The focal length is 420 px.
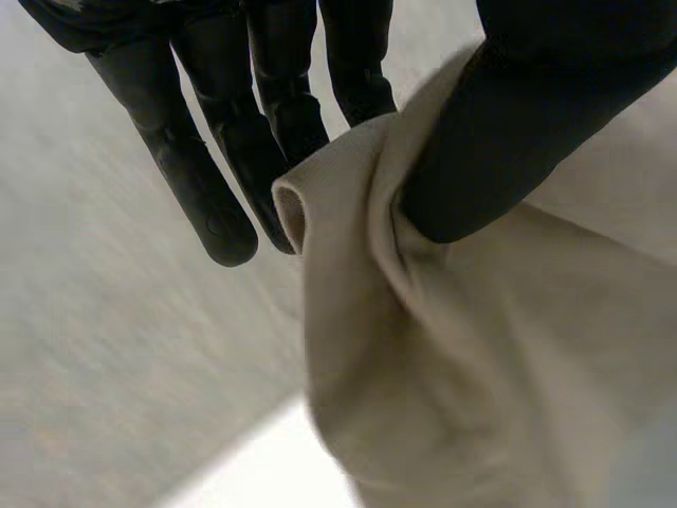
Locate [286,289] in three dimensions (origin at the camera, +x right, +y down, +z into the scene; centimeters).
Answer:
(-8.2, 4.9, 63.6)

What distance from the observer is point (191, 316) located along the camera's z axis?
57.9 centimetres

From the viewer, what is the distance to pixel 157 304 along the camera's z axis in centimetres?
56.5

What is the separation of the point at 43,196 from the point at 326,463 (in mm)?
477

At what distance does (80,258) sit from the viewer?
1.757 feet

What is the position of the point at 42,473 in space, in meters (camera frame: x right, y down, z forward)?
(-0.357, 0.260, 0.495)

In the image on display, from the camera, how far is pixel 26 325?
1.658ft

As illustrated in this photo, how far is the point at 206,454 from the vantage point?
56.6 cm

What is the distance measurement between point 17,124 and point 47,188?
89 millimetres

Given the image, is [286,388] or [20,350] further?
[286,388]

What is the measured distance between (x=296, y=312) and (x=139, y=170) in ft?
0.99

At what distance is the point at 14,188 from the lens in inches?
20.34

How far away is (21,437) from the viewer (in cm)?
49.1

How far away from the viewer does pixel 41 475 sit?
0.49 meters

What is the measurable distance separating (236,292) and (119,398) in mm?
202

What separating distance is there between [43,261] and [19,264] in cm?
2.5

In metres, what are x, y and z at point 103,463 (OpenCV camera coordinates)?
(-0.299, 0.260, 0.519)

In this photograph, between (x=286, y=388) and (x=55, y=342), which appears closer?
(x=55, y=342)

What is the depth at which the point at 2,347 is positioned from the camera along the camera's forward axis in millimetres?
494

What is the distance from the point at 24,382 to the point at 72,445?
3.78 inches
